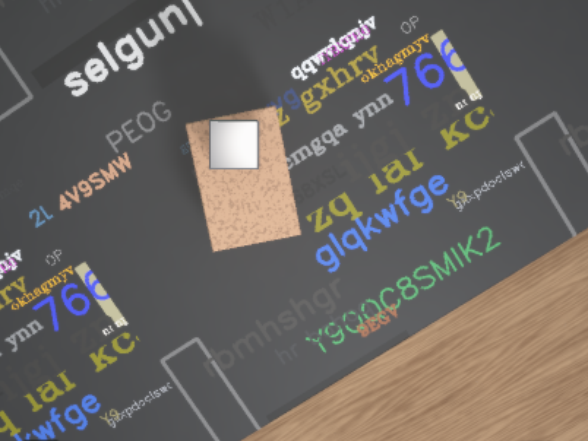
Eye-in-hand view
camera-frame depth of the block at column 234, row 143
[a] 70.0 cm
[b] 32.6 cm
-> b
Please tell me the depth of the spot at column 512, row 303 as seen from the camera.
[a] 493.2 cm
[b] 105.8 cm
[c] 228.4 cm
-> b
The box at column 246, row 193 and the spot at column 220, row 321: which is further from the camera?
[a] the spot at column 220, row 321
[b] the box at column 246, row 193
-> a
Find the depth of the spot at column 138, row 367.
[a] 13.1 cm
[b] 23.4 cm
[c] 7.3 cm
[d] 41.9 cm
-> d
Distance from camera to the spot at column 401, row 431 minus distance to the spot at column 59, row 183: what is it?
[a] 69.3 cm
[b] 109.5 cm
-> a
